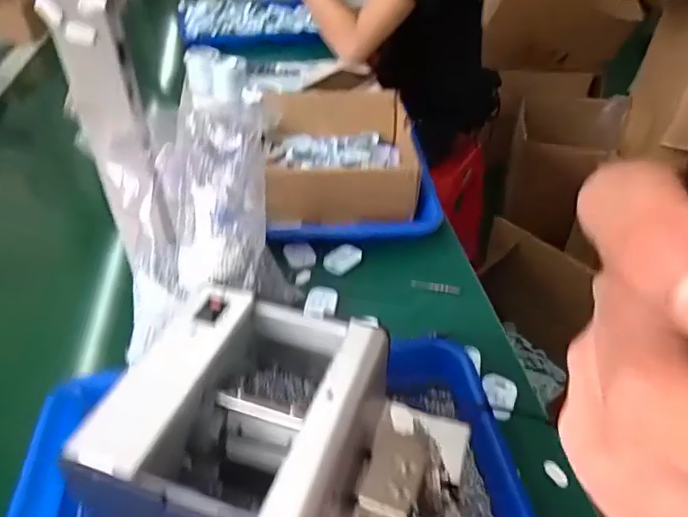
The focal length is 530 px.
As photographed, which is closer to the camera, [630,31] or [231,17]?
[231,17]

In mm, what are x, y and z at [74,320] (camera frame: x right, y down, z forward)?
(-454, 104, 897)

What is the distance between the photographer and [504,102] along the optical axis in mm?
1951

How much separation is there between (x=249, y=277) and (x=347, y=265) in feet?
0.44

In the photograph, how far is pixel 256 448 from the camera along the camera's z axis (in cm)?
27.8

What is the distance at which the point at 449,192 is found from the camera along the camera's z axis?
1.33 m

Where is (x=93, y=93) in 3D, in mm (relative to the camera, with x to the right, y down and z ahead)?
(-181, -119, 384)

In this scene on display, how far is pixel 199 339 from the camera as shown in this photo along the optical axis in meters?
0.29

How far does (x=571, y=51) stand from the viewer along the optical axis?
69.05 inches

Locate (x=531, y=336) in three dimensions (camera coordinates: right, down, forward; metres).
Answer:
(0.423, 0.177, 1.207)

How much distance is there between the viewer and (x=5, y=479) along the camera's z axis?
71.8 cm

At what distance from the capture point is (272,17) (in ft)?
3.89

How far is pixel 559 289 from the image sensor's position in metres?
1.02

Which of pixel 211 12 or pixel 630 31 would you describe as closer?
pixel 211 12

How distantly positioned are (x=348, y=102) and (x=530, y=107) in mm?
1510

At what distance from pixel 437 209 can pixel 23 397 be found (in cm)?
67.0

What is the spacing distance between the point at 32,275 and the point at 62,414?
0.56 meters

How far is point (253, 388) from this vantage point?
13.13 inches

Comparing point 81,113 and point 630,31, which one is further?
point 630,31

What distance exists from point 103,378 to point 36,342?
519 millimetres

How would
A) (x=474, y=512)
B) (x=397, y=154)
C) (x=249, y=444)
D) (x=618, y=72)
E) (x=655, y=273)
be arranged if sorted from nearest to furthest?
(x=655, y=273) → (x=249, y=444) → (x=474, y=512) → (x=397, y=154) → (x=618, y=72)

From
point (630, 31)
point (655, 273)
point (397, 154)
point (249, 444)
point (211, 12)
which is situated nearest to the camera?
point (655, 273)

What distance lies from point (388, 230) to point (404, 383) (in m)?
0.20
